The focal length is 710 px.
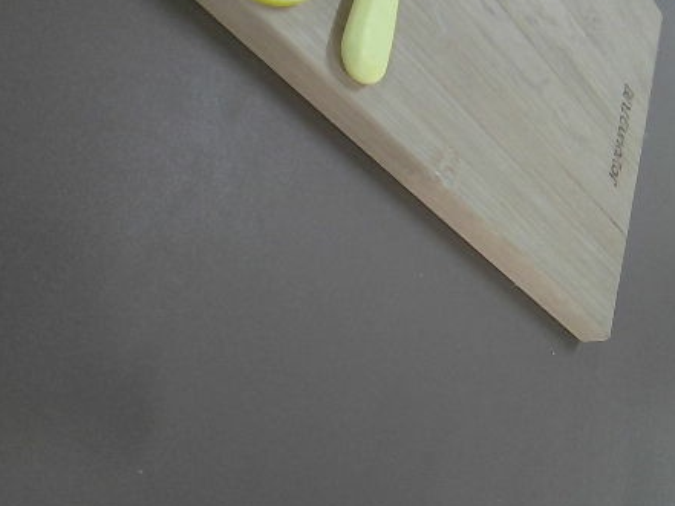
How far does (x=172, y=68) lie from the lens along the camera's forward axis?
0.24 m

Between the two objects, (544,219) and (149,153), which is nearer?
(149,153)

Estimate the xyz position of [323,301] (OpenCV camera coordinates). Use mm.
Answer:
(-5, 18, 267)

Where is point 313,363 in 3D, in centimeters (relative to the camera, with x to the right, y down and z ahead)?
(-0.9, 4.0, 25.9)

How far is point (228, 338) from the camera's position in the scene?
236 mm

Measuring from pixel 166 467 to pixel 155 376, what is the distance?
28 millimetres

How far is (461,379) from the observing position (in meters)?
0.31

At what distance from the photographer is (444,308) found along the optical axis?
31.3 cm

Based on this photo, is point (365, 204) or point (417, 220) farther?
point (417, 220)

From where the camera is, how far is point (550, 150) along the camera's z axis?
357 mm

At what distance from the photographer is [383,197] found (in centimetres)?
29.7

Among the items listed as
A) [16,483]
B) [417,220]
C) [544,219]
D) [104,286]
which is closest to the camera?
[16,483]

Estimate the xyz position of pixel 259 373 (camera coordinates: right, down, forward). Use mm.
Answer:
(-27, 41, 242)

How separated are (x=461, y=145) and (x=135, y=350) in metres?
0.17

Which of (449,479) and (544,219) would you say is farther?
(544,219)

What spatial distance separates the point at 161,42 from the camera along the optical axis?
236 millimetres

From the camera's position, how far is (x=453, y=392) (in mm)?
309

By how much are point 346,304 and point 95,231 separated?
10.2 cm

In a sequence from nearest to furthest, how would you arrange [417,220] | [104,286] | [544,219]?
[104,286] < [417,220] < [544,219]

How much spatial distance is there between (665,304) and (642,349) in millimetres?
46

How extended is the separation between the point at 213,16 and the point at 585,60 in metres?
0.23

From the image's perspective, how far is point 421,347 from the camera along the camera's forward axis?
11.78 inches

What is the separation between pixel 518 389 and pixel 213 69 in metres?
0.20
